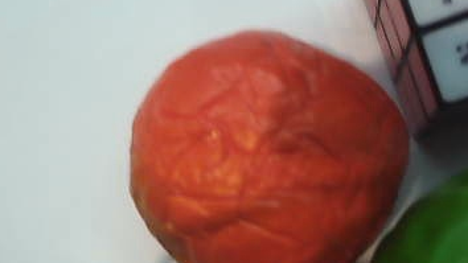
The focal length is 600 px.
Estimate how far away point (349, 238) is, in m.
0.143
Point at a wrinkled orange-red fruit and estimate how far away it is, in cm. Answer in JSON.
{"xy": [270, 147], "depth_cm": 13.2}
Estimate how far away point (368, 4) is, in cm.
19.0
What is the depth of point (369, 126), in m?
0.135
